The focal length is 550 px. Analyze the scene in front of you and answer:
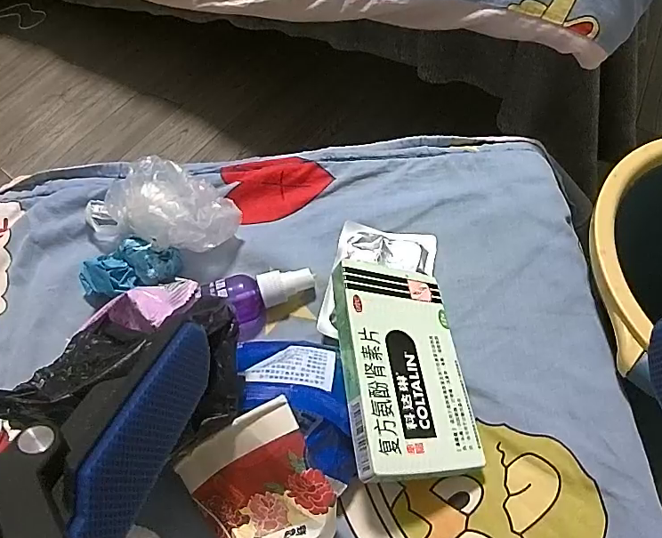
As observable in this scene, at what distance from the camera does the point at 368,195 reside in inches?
16.67

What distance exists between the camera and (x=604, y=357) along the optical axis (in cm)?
31.5

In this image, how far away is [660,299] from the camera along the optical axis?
19.48 inches

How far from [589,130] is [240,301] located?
0.439 m

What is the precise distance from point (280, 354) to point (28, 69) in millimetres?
1144

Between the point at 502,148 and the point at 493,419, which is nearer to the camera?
the point at 493,419

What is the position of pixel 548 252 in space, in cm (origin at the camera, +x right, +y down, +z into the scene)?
(15.4, -0.9, 36.8)

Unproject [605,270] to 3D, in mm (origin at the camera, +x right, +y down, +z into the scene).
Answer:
(174, 6, 320)

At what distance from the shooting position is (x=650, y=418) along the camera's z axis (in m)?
0.300

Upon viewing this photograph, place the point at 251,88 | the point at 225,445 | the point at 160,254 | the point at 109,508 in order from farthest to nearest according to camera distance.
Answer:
1. the point at 251,88
2. the point at 160,254
3. the point at 225,445
4. the point at 109,508

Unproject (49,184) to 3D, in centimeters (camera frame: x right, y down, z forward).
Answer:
(-26.8, -6.7, 46.3)

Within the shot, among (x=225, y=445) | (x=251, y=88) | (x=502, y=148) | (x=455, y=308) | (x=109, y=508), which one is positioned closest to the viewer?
(x=109, y=508)

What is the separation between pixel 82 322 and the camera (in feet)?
1.270

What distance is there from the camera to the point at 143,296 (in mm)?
329

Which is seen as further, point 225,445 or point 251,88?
point 251,88

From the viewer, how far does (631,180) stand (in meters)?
0.366

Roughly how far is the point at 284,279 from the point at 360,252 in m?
0.058

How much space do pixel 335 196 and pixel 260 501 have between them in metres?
0.242

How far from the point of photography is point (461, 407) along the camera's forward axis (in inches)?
11.69

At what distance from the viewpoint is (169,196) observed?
0.376 m

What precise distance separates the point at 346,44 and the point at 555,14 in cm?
37.5

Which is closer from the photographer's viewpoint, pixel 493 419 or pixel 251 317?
pixel 493 419

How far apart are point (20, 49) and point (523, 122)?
1241 millimetres
